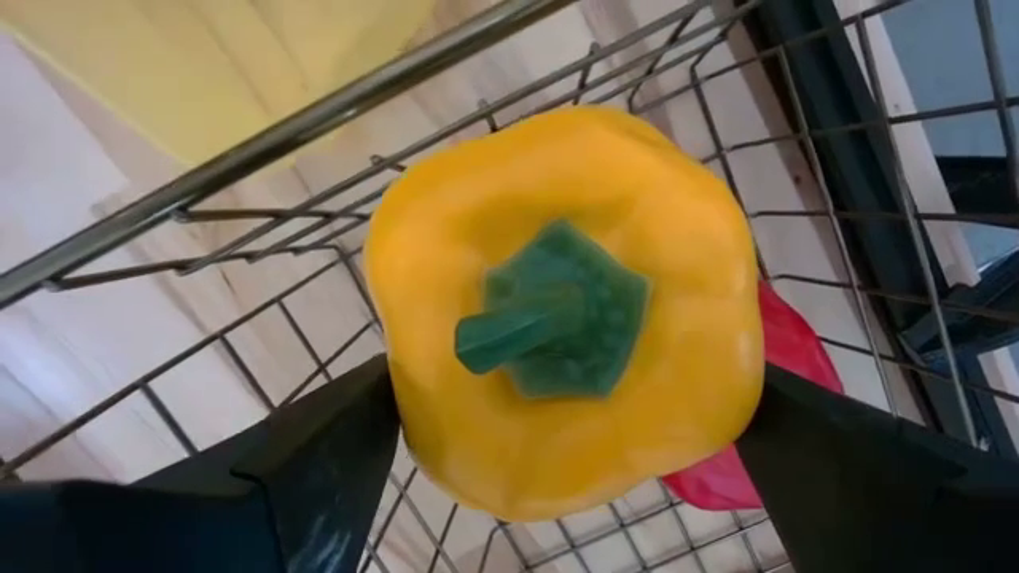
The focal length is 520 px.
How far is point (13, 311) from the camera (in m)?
0.207
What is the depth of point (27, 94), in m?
0.186
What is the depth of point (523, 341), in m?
0.076
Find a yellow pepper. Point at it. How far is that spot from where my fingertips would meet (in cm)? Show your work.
Where the fingertips would meet: at (567, 378), depth ~ 10.9 cm
Yellow pepper: at (561, 247), depth ~ 8.0 cm
Ahead = object depth - fingertip depth = 8.0 - 10.9 = -2.9 cm
Right of the fingertips ~ -0.4 cm
Down from the fingertips ~ -2.5 cm
Total distance = sqrt(ahead**2 + right**2 + down**2) = sqrt((-2.9)**2 + (-0.4)**2 + (-2.5)**2) = 3.8 cm
